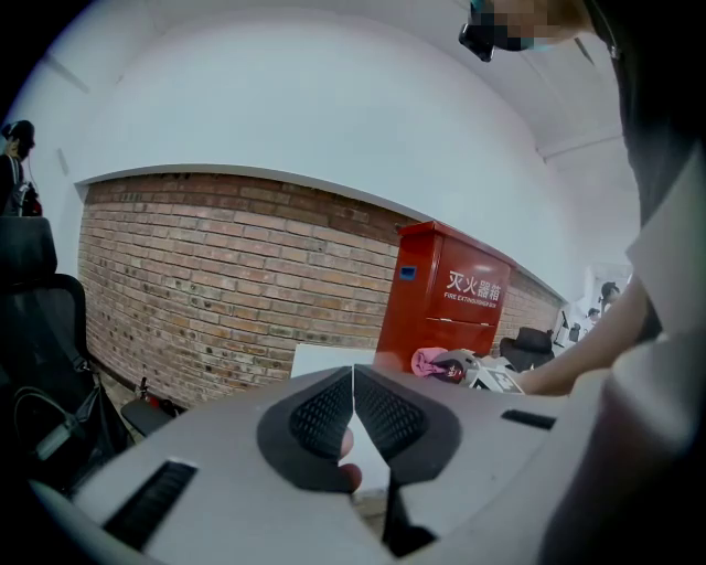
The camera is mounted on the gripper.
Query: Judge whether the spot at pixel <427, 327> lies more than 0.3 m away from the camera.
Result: Yes.
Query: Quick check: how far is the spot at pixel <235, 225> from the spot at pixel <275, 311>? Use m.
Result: 0.420 m.
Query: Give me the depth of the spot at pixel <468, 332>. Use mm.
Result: 397 mm.
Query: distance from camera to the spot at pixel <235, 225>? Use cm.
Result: 61.7 cm.
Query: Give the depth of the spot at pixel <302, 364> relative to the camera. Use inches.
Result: 23.0 in.
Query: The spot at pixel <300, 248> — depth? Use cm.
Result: 69.3 cm.
